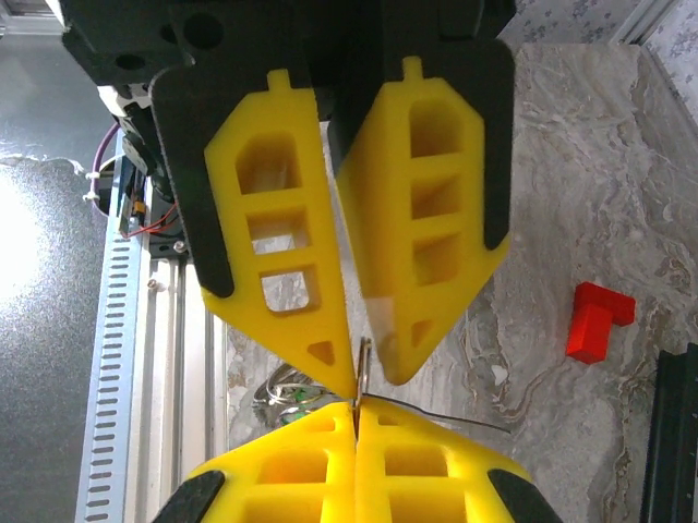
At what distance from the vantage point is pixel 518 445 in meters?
0.44

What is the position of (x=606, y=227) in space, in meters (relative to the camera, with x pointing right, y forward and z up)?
(0.344, 0.568, 0.047)

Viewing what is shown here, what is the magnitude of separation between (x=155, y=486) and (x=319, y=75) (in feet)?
1.36

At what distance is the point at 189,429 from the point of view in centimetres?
40.9

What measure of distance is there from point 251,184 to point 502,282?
1.565ft

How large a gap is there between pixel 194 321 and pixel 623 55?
80.8cm

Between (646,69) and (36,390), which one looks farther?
(646,69)

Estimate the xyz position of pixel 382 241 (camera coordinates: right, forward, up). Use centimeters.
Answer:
(0.7, 9.2, 0.4)

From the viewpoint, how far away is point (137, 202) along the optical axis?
49.4 cm

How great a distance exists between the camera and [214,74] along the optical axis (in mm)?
71

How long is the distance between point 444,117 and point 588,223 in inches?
22.43

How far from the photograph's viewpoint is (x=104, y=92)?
1.224 ft

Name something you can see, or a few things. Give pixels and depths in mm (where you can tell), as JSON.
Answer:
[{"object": "green key", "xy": [299, 398], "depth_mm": 430}, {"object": "silvery keyring", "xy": [364, 365]}]

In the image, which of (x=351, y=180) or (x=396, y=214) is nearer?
(x=396, y=214)

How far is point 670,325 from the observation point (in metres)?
0.52

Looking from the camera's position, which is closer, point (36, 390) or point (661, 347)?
point (36, 390)

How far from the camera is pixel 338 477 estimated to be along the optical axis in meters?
0.06

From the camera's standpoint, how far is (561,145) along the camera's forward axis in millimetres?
619
